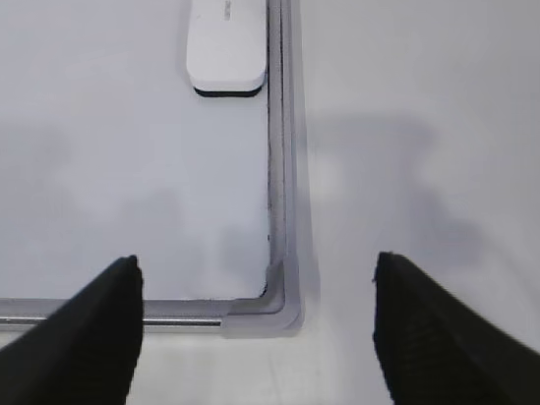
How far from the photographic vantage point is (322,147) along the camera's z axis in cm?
36.9

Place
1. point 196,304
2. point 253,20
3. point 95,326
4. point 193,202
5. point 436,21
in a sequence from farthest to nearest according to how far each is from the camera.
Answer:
point 436,21
point 253,20
point 193,202
point 196,304
point 95,326

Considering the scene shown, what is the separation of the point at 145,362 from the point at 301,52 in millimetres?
279

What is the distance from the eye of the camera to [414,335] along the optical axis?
0.318 feet

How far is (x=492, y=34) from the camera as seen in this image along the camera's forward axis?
43.4cm

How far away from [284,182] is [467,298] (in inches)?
5.58

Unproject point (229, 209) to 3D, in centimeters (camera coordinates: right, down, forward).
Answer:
(-2.8, 0.5, 33.8)

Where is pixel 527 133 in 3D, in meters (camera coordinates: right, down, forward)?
(0.200, -0.054, 0.380)

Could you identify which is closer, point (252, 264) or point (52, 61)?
point (252, 264)

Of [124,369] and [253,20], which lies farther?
[253,20]

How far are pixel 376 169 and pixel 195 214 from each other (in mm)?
138

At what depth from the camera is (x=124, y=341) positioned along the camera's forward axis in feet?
0.346

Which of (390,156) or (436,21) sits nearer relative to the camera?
(390,156)

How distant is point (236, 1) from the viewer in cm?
39.7

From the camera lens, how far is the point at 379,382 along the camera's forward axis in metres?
0.289

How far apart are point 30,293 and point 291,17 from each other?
31.4 centimetres

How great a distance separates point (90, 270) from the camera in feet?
1.028

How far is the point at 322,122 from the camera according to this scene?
382 millimetres

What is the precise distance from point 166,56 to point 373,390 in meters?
0.303

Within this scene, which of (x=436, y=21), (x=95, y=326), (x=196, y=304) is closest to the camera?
(x=95, y=326)

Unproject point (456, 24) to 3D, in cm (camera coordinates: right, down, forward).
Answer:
(17.0, -16.3, 44.0)

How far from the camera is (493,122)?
0.385 meters

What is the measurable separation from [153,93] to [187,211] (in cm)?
11.4
